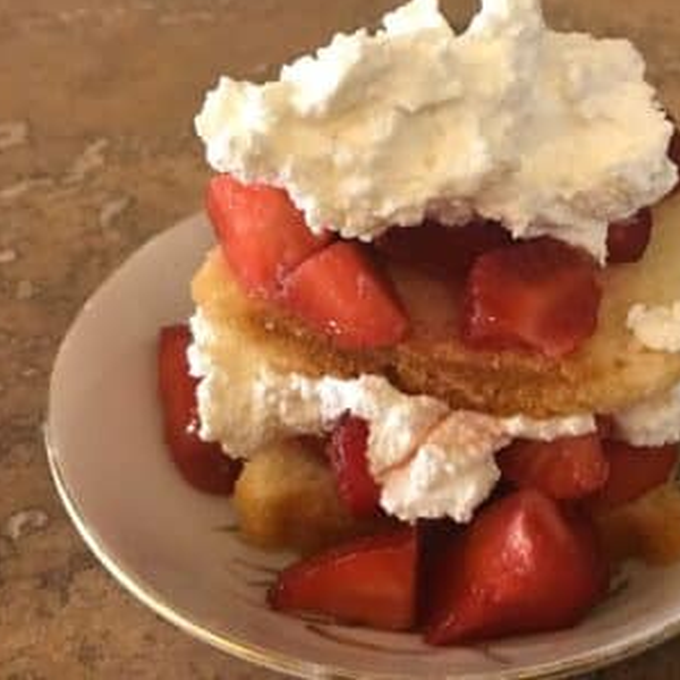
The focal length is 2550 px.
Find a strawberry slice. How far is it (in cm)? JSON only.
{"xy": [515, 572], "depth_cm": 40.0}
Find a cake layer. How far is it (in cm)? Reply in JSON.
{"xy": [470, 366], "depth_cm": 41.4}
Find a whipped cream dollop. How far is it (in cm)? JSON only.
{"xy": [443, 434], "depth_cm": 41.1}
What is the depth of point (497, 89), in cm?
40.9
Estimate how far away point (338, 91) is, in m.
0.405
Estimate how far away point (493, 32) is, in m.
0.420
